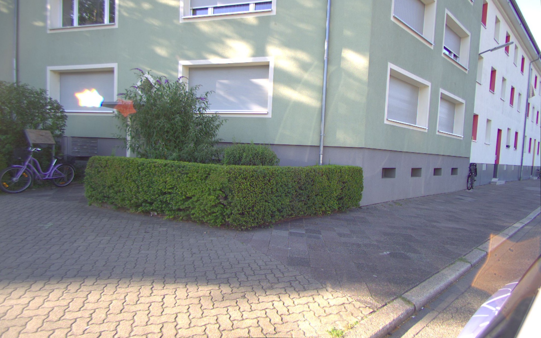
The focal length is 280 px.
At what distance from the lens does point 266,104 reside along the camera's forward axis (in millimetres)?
8667

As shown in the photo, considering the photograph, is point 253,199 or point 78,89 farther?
point 78,89

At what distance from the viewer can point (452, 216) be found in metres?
7.26

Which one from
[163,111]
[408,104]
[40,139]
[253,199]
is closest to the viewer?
[253,199]

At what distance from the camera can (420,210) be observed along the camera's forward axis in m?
7.74

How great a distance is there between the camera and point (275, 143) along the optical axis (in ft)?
27.3

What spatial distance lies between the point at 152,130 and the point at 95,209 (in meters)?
1.96

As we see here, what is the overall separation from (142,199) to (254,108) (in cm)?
460

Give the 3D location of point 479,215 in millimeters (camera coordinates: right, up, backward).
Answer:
(5786, -1312, -7608)

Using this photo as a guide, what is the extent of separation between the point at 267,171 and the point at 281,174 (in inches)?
14.4

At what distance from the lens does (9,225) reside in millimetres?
4446

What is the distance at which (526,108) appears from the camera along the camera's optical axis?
23.2 meters

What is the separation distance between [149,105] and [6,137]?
4.40 meters

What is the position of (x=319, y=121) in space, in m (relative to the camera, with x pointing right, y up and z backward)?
(1.47, 1.20, -7.90)

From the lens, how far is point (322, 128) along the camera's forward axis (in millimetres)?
7762

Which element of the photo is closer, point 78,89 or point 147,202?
point 147,202

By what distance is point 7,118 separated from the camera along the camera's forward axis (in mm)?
7593

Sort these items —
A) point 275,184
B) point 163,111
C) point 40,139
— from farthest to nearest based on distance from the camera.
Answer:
point 40,139 > point 163,111 > point 275,184

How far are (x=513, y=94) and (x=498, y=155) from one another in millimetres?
5247

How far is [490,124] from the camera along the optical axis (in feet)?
56.3

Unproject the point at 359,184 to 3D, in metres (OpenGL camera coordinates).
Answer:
(2.37, -0.45, -7.17)

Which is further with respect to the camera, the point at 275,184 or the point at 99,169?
the point at 99,169

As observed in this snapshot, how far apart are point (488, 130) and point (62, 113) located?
871 inches
